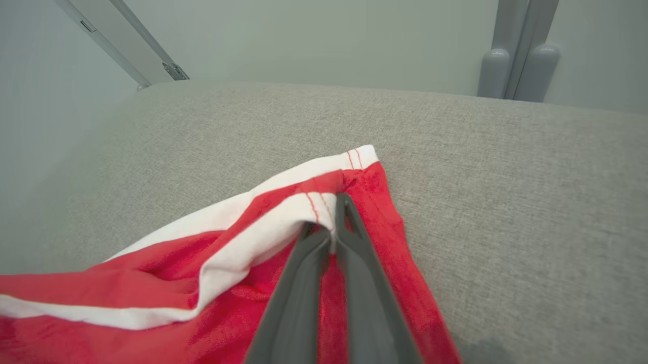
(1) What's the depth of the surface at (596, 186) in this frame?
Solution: about 3.9 inches
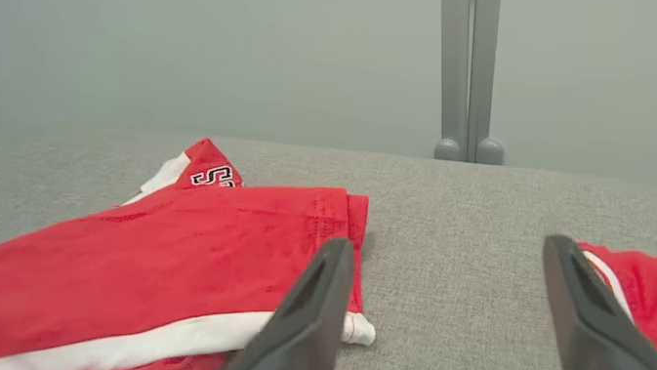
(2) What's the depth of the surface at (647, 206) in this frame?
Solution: about 11.8 inches
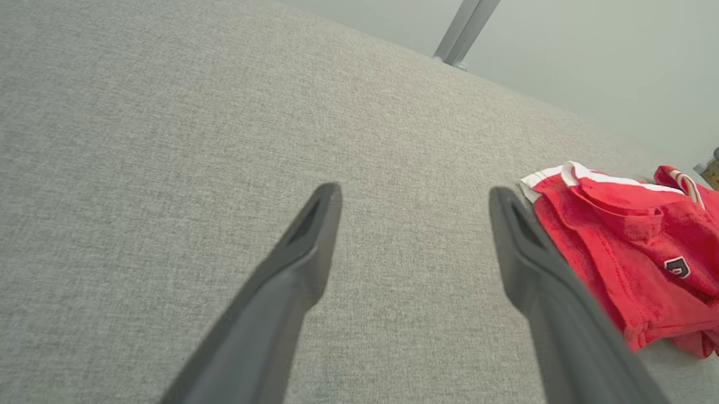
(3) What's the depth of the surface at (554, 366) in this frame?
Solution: about 2.6 inches
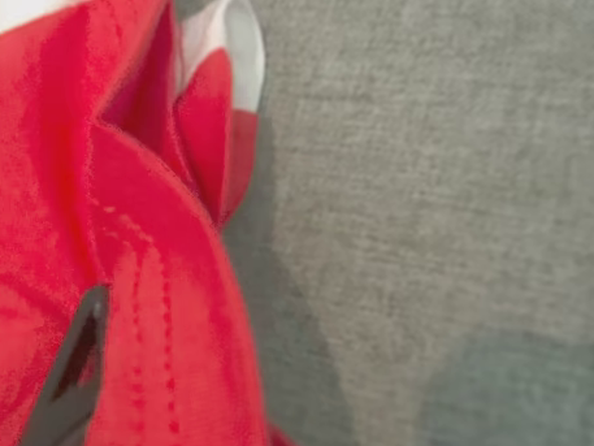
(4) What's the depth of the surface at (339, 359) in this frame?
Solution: about 3.7 inches
